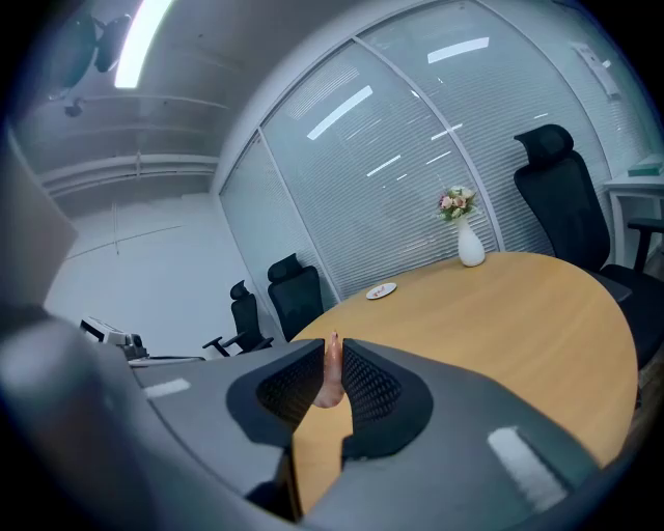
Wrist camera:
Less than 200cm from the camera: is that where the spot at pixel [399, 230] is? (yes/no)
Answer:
Yes
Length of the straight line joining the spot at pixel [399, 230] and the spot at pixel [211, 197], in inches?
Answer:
Around 94.3in
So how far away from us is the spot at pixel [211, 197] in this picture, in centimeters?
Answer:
Around 176.0cm
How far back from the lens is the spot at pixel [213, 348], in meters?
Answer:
Around 1.341m
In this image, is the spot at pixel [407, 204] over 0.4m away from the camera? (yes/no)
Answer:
Yes
